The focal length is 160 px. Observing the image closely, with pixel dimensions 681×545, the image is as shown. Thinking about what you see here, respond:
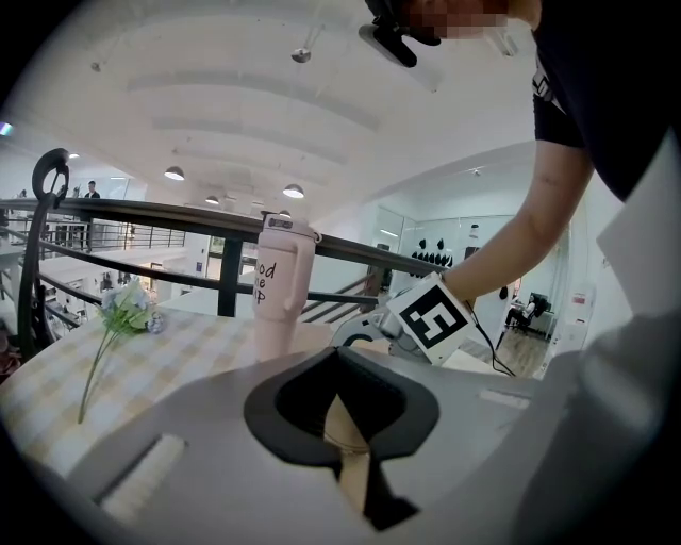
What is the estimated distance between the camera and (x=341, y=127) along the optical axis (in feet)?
9.090

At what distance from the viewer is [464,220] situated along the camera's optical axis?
3.024 metres

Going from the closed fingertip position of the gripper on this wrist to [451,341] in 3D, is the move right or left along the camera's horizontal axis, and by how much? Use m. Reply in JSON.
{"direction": "right", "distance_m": 0.107}

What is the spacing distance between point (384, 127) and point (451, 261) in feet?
10.606

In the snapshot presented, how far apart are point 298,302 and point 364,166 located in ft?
12.529

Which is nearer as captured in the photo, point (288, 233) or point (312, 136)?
point (288, 233)

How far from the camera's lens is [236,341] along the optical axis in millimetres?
302

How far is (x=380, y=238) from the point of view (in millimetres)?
4105

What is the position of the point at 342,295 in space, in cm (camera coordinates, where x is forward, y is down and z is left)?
(69.8, 11.4, -2.5)

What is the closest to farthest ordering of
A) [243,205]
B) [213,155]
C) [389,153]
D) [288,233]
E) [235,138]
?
[288,233] → [389,153] → [235,138] → [213,155] → [243,205]

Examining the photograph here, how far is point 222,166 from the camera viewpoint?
416.9 centimetres

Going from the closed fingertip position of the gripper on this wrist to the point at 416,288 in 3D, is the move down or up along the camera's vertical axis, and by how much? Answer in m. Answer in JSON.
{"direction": "up", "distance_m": 0.033}

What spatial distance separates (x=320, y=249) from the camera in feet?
1.948

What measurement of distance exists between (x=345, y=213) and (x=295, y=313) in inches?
174.85

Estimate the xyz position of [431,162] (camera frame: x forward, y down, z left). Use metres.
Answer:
(1.562, -1.299, -1.151)

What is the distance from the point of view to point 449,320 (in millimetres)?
136

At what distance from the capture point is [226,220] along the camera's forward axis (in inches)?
17.51

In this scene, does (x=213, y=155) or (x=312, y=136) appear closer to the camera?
(x=312, y=136)

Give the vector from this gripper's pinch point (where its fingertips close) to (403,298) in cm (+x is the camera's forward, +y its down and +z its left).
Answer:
(5.3, -2.2, -6.4)

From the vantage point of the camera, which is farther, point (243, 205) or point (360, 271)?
point (243, 205)

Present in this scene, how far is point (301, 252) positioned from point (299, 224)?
5.3 centimetres

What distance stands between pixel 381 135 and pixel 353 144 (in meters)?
0.848

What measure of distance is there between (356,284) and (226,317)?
7.349 ft

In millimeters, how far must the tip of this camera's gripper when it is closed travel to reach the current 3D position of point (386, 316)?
86

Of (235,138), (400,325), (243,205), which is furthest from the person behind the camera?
(243,205)

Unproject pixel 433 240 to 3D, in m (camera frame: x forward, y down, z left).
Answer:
(3.735, -0.760, -2.506)

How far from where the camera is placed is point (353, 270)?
2654 mm
